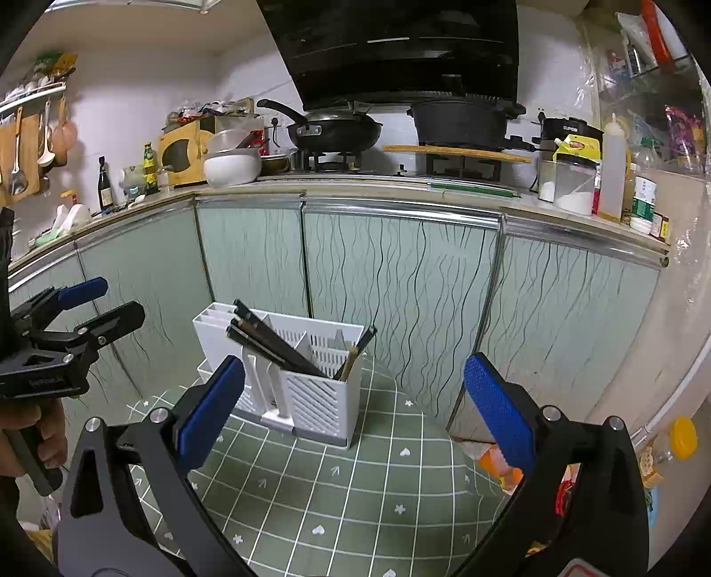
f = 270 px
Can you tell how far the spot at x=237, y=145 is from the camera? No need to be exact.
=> It's 67 centimetres away.
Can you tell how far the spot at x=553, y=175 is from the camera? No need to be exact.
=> It's 46 centimetres away.
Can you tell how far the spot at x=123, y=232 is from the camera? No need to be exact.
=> It's 57 centimetres away.
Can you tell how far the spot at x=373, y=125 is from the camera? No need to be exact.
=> It's 76 centimetres away.
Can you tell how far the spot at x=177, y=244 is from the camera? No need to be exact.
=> It's 77 centimetres away.
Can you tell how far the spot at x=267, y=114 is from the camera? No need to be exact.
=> It's 115 centimetres away.
